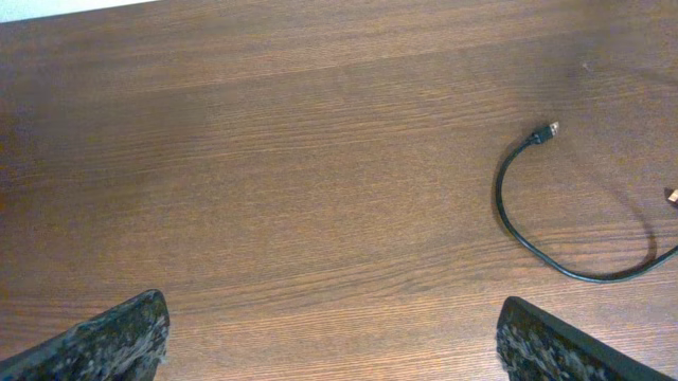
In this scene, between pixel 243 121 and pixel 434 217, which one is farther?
pixel 243 121

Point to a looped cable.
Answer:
(500,201)

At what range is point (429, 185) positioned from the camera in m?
0.375

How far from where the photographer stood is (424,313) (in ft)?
1.107

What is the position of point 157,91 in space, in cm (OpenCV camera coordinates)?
(-23.0, -12.6, 43.2)

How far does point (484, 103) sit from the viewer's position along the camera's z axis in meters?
0.400

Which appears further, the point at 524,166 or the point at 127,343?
the point at 524,166

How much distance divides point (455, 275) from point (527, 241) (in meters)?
0.081

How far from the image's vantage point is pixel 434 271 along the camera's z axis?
1.143 ft

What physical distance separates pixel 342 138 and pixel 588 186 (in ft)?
0.887

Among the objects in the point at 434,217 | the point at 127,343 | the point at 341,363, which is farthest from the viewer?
the point at 434,217

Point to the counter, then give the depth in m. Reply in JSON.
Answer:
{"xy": [265, 159], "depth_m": 0.396}

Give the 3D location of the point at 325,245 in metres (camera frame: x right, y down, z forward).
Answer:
(-0.015, 0.057, 0.363)

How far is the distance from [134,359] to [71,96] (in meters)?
0.492

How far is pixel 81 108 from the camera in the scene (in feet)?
1.416

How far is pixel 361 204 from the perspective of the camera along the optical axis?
1.225ft

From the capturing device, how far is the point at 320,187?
0.381m

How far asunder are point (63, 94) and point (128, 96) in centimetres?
9.0

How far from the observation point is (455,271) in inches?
13.67
